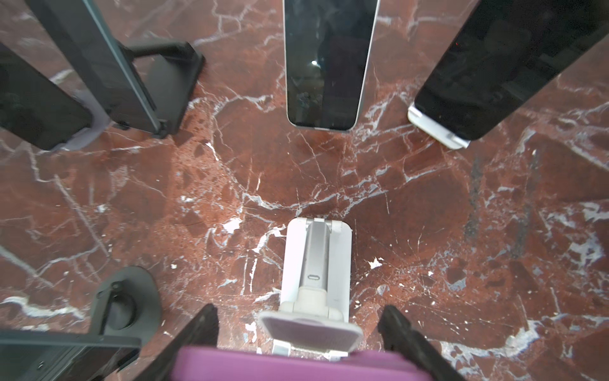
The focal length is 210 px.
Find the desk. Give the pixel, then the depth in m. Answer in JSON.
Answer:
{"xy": [428, 214], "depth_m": 0.219}

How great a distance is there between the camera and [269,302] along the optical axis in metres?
0.220

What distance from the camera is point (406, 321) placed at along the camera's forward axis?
3.15 inches

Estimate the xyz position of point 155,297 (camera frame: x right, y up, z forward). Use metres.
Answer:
(-0.154, -0.108, 0.235)

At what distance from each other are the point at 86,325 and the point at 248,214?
0.704ft

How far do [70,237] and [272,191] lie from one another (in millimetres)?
259

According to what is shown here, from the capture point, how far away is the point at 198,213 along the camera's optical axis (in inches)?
9.88

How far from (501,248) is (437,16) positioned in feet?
0.863

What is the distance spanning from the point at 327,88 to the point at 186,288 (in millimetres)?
241

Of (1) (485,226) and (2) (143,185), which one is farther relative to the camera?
(2) (143,185)

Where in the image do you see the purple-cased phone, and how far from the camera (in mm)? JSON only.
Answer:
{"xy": [297, 366], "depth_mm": 56}

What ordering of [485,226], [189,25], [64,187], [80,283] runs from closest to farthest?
[485,226] → [80,283] → [64,187] → [189,25]

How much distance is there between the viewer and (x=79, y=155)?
0.290 m

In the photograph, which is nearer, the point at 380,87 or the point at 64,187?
the point at 380,87

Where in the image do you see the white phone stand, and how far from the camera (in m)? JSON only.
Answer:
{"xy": [316, 260], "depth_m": 0.177}

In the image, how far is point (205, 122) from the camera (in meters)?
0.276

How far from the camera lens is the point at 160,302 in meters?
0.234

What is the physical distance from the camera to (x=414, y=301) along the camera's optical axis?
0.666ft

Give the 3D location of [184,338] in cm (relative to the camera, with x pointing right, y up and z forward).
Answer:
(-3.9, -4.7, 7.4)

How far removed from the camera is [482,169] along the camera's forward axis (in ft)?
0.729
